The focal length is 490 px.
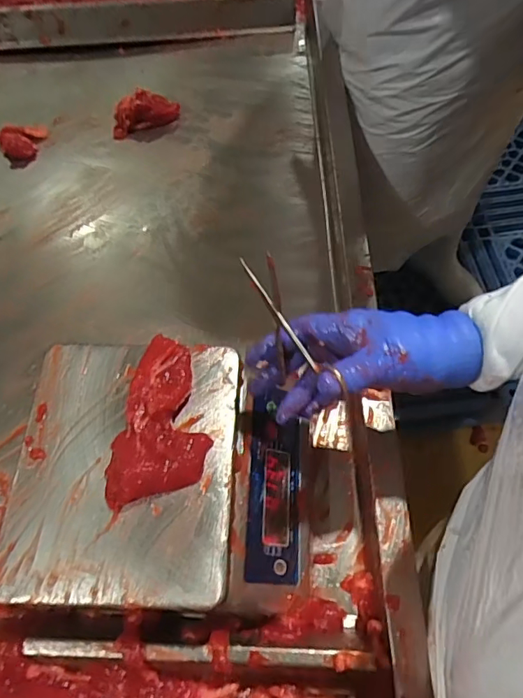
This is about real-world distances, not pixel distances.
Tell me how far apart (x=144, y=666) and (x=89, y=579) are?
0.348ft

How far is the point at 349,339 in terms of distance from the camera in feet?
1.30

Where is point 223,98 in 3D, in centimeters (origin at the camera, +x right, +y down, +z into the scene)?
(-6.2, -41.3, 81.9)

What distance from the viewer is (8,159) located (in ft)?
2.60

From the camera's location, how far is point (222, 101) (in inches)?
32.12

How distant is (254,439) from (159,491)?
10.5 centimetres

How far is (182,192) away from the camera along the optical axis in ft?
2.41

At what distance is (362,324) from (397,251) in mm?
679

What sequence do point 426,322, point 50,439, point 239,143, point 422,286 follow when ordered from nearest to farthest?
point 426,322 → point 50,439 → point 239,143 → point 422,286

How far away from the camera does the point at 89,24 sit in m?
0.90

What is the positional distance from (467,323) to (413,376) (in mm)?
65

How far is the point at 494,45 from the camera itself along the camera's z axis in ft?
2.15

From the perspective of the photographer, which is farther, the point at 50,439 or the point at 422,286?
the point at 422,286

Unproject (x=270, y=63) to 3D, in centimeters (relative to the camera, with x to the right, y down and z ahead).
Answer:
(1.6, -48.2, 83.7)

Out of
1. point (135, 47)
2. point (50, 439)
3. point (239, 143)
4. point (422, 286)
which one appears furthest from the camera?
point (422, 286)

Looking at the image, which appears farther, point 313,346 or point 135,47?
point 135,47

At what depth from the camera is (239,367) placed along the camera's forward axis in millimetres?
471

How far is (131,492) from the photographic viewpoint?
405mm

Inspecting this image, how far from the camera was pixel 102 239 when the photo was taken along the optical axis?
695 millimetres

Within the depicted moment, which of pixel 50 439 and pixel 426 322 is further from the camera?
pixel 50 439

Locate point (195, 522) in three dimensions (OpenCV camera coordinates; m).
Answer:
(-0.054, 0.141, 0.402)

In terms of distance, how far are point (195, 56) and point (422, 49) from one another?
39.1cm

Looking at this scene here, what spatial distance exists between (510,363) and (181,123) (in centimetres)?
65.6
